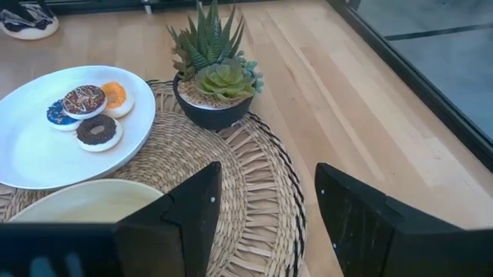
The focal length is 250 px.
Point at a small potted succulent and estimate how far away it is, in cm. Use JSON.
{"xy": [218, 83], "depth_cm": 28.4}
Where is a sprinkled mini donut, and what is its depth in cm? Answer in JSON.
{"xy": [85, 101], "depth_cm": 29.8}
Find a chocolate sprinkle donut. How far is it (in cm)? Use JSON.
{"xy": [91, 138], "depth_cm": 29.2}
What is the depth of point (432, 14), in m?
2.32
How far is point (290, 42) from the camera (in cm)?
48.7
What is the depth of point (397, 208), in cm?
6.7
